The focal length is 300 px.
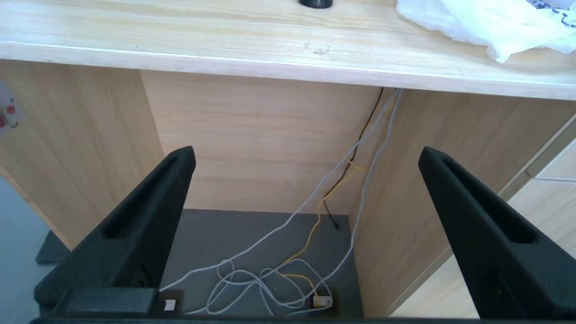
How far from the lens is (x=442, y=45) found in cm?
36.4

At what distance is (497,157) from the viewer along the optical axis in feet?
1.655

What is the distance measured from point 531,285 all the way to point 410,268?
78.5cm

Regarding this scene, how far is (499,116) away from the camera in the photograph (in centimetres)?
50.6

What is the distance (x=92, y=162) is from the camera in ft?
2.108

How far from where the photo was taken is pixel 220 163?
3.633ft

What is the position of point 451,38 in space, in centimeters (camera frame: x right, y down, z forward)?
(20.0, -15.8, 37.4)

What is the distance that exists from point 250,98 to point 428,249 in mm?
626

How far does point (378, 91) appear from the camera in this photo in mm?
892

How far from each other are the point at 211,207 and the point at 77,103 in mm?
774

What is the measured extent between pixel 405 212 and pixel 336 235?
0.495 m

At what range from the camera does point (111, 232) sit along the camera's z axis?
8.6 centimetres

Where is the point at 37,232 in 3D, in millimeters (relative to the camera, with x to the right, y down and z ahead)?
(-930, 245, 1115)

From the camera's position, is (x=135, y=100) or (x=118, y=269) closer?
(x=118, y=269)

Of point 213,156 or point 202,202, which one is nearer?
point 213,156

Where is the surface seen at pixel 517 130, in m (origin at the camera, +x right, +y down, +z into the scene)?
(0.352, -0.055, 0.469)

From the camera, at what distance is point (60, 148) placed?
54.8cm

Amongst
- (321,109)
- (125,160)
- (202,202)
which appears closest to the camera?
(125,160)

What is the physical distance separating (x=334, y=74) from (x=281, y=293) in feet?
3.243

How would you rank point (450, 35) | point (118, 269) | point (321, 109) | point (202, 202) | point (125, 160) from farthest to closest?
1. point (202, 202)
2. point (321, 109)
3. point (125, 160)
4. point (450, 35)
5. point (118, 269)

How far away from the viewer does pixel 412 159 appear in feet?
2.582

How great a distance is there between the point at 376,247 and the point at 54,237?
3.797ft

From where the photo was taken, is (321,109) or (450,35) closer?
(450,35)
